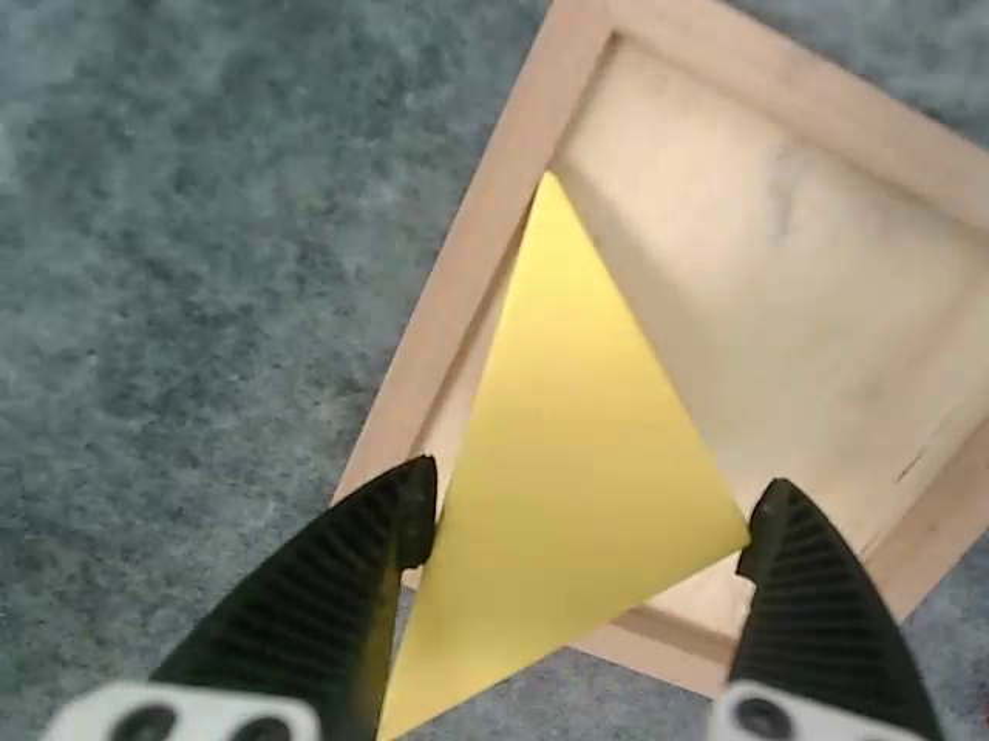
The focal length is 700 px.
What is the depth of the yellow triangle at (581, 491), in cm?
10.9
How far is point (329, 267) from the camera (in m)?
0.13
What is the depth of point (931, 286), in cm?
12.9
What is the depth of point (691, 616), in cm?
16.1
